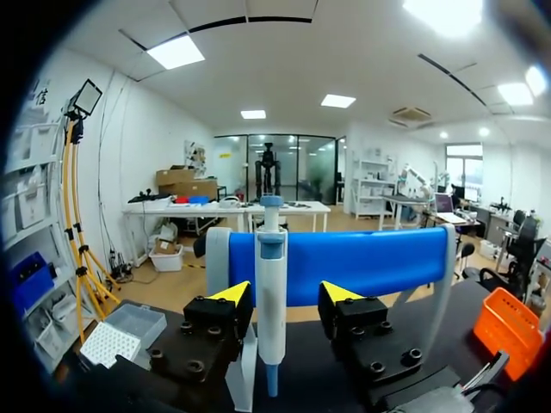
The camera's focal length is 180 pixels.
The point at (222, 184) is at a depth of 18.7 ft.
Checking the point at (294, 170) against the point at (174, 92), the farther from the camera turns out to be the point at (294, 170).
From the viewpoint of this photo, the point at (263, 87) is 8.7 ft away.
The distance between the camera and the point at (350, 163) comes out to 14.6 ft.
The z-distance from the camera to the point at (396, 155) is 13.6 ft.
